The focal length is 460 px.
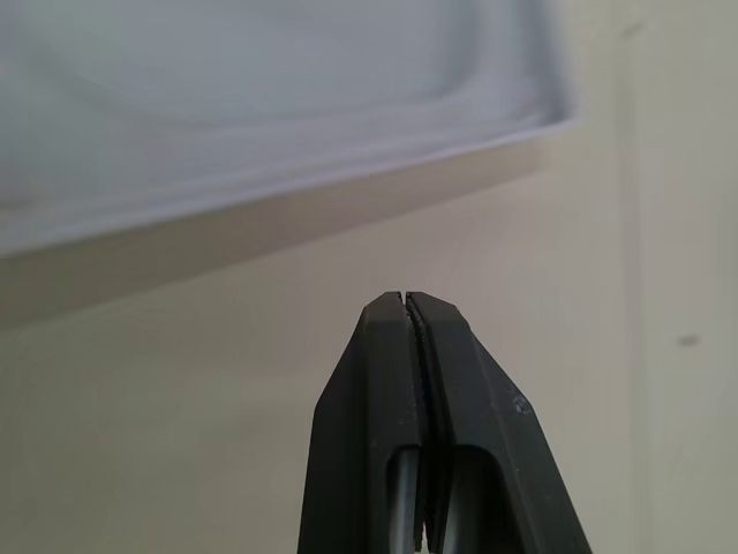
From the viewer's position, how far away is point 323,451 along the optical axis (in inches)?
2.40

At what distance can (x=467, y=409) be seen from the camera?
0.063m

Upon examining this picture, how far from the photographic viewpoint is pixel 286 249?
11.6 centimetres

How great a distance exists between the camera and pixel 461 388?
0.215 feet

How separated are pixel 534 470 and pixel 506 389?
1.3 cm

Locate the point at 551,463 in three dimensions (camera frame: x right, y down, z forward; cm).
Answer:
(2.5, 2.5, 6.0)

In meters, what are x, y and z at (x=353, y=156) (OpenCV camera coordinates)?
(-0.003, -0.035, 0.133)

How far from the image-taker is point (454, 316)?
8.0cm

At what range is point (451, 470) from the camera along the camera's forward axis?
60mm

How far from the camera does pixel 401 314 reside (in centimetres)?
8.2

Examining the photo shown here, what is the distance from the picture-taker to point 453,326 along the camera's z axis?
0.077 meters

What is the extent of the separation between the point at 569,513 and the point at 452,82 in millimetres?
145

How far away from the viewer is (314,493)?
57mm

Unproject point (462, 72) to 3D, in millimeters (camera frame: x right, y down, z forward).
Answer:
(36, -74, 165)
